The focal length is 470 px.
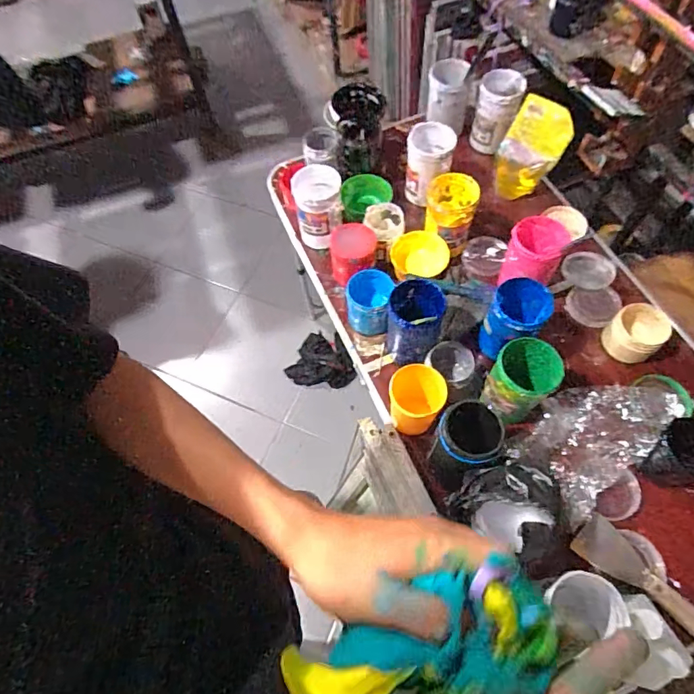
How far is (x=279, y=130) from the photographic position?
2167 millimetres

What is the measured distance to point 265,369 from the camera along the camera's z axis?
5.294ft

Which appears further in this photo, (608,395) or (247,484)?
(608,395)

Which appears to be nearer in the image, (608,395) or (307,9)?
(608,395)

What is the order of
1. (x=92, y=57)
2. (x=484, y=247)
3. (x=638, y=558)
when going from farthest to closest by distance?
(x=92, y=57), (x=484, y=247), (x=638, y=558)

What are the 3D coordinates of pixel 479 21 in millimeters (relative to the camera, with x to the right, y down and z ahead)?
(383, -939, 1345)

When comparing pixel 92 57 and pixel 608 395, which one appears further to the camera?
pixel 92 57

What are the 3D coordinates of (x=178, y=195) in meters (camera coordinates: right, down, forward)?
(-0.743, -0.665, 2.052)

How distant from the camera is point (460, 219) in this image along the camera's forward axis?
887mm

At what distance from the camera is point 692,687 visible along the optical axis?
3.907 feet

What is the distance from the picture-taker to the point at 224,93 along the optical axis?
2.17 metres

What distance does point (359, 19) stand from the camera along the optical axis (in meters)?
2.01

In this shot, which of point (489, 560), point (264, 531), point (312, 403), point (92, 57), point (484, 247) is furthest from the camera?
point (92, 57)

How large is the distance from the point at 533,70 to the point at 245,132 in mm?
1373

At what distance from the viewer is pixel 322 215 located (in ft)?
3.06

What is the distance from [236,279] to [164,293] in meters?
0.33

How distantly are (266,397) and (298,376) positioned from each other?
0.14m

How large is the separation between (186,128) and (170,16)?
465mm

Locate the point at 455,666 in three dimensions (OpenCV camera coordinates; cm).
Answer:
(5.5, 16.3, 23.7)

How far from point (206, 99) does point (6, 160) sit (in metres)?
0.87

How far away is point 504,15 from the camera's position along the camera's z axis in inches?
49.67

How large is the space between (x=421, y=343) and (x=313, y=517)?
1.725 ft

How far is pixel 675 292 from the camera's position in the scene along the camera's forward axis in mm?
1555
